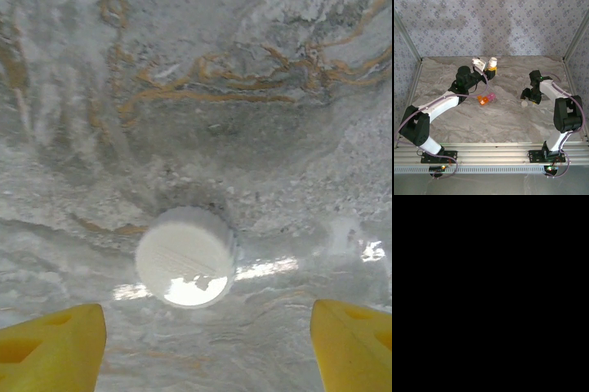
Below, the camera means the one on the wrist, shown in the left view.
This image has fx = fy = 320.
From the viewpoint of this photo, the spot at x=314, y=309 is 0.09 m away.
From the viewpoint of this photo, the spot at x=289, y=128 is 0.12 m away.
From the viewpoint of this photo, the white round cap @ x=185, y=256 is 0.13 m away.
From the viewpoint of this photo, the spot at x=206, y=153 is 0.12 m away.
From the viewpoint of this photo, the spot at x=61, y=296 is 0.17 m away.
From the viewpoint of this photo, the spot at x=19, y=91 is 0.13 m away.
